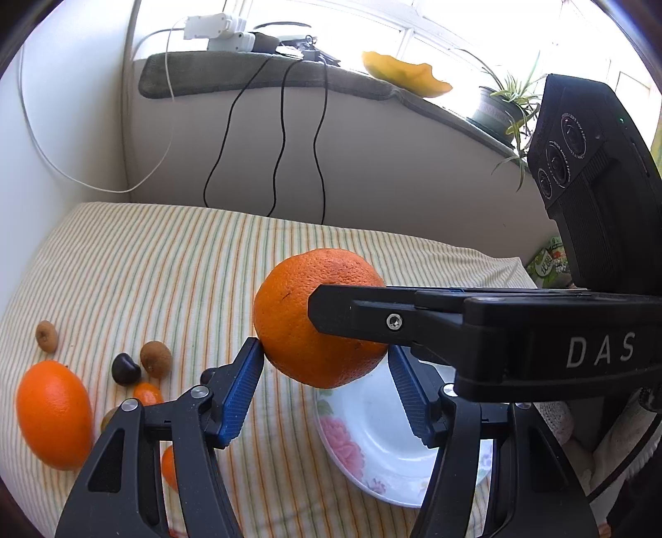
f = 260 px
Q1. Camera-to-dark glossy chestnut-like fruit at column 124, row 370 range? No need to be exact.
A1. 13 centimeters

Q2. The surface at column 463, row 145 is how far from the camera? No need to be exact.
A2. 39 centimeters

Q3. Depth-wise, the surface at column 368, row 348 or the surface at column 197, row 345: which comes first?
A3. the surface at column 368, row 348

